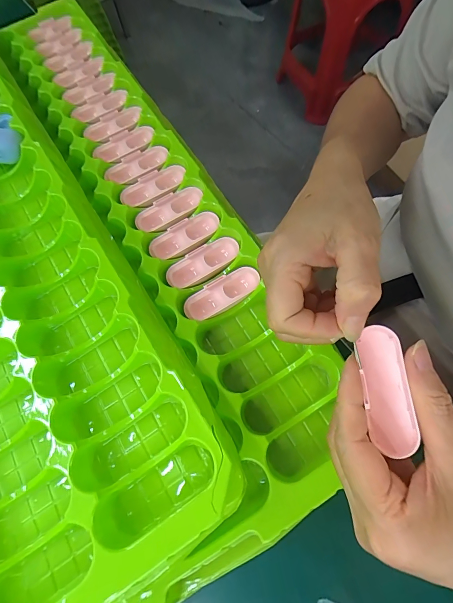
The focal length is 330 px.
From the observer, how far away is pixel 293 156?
4.255ft

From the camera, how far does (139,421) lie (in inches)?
8.54

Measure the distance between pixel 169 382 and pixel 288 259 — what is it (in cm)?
10.3

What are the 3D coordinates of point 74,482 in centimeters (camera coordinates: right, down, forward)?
(-8.5, 10.1, 18.4)

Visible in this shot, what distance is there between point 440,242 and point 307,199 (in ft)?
0.361

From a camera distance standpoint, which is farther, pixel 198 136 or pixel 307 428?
pixel 198 136

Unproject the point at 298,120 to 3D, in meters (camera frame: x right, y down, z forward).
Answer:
(0.296, -0.739, 1.337)

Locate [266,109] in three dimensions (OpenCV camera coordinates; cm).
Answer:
(16.9, -82.0, 139.2)

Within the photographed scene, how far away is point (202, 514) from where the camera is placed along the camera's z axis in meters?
0.174

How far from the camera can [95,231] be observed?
26.1 centimetres

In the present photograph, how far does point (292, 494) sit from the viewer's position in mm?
196

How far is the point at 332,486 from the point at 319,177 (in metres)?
0.185

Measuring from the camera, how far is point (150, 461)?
20.3cm

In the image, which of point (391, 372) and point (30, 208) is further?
point (30, 208)

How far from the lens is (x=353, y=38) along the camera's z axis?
41.90 inches

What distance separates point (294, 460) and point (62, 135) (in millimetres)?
361

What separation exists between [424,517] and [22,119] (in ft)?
1.317

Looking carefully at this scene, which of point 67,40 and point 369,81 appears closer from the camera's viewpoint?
point 369,81

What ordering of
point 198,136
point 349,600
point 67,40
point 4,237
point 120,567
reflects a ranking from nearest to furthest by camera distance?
point 120,567 → point 349,600 → point 4,237 → point 67,40 → point 198,136

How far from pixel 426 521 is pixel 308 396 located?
0.354 ft

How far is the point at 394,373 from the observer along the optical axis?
181 mm

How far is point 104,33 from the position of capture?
1.286m

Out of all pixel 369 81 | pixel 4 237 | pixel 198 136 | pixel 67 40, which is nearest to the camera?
pixel 4 237
